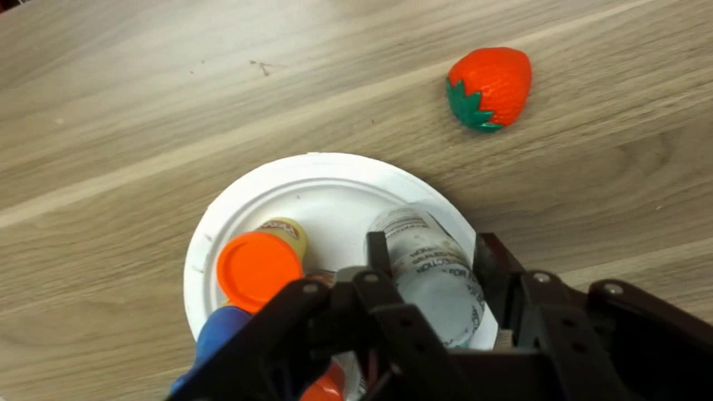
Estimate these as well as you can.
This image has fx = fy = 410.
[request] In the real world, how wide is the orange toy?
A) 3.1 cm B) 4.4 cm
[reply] B
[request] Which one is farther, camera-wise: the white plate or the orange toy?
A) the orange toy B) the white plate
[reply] B
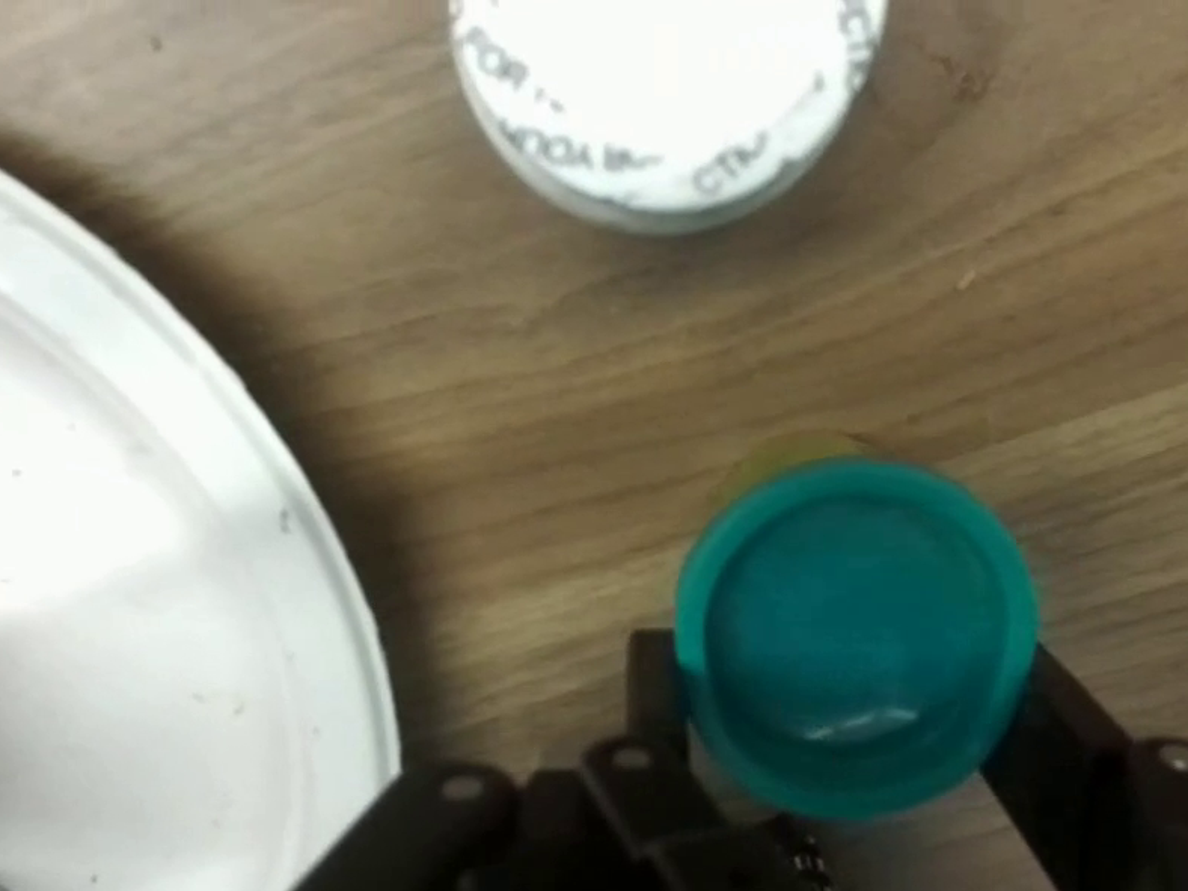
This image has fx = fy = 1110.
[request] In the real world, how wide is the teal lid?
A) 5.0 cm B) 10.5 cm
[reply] A
